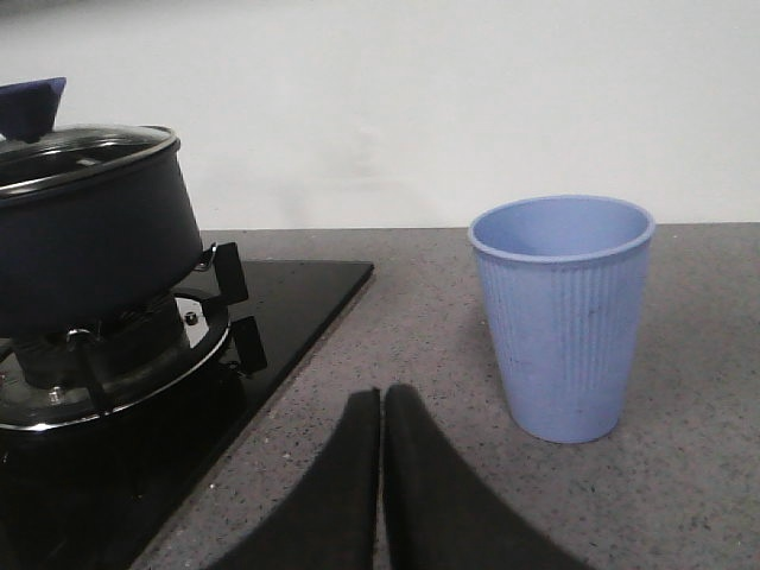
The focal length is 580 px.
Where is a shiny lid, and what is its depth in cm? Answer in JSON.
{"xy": [73, 153], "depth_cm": 37.6}
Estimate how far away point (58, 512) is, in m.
0.289
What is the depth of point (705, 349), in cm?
34.0
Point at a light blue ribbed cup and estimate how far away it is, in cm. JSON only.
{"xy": [563, 260], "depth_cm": 23.2}
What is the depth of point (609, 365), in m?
0.261
